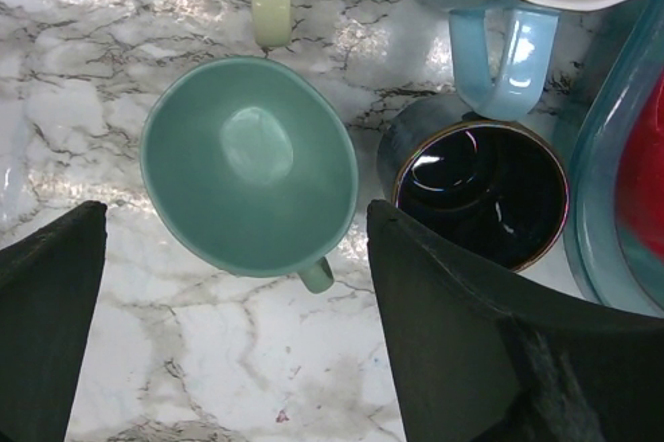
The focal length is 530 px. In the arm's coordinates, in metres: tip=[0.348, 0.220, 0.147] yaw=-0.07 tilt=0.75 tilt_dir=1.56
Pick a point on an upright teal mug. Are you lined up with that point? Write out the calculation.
Upright teal mug: at (250, 165)
Spot straight below the gripper: (257, 151)
Offset right in the image ≈ -0.003 m
Offset up in the image ≈ -0.008 m
Image right, in the arm's axes = (cos(yaw), sin(yaw)) = (cos(-0.07), sin(-0.07)) = (0.998, -0.070)
Image up, in the arm's axes = (-sin(yaw), cos(yaw)) = (0.070, 0.998)
Move = offset right · image right + offset up · image up = -0.003 · (0.998, -0.070) + (-0.008) · (0.070, 0.998) = (-0.004, -0.008) m
New position = tip + move = (0.348, 0.220) + (-0.004, -0.008) = (0.344, 0.212) m
Length of the move = √((-0.004)² + (-0.008)²) = 0.009 m
Lined up (within 0.02 m)? 0.009 < 0.02, so yes
